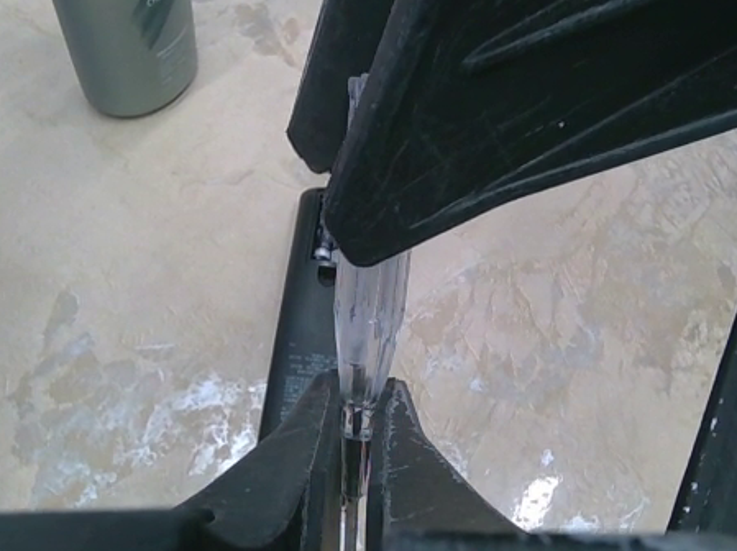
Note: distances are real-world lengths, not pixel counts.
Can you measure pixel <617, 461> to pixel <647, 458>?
1.8cm
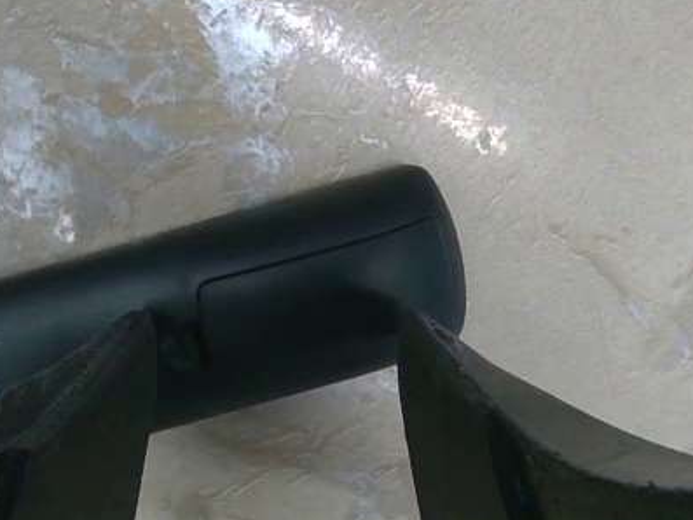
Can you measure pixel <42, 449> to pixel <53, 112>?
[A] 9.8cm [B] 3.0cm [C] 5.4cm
[A] 9.8cm
